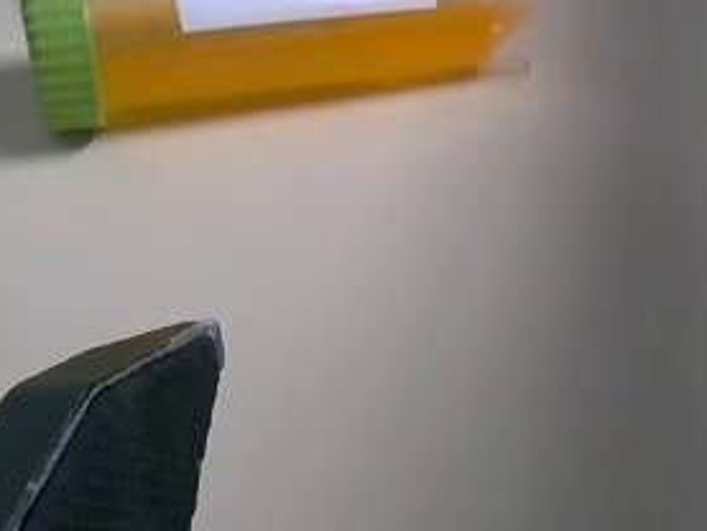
Query: What is the distance between the camera and the spot at pixel (440,231)?
Result: 208 mm.
Query: For this image, determine the depth of the spot at pixel (230,6).
Result: 215 mm.
Query: How far is the spot at pixel (521,62) located from the spot at pixel (230,6)?
Result: 75 mm.
Query: How far away from the viewer does the spot at pixel (131,302) sit?
Result: 193 mm.
Query: From the camera's viewpoint, is the spot at pixel (521,62) closer in than the spot at pixel (215,297)? True or false?
Result: False.
Query: Please estimate how far the spot at pixel (266,292) lies from the spot at pixel (440,231).
Result: 38 mm.
Query: What's the camera's distance to the spot at pixel (266,292)?
Result: 195 mm.
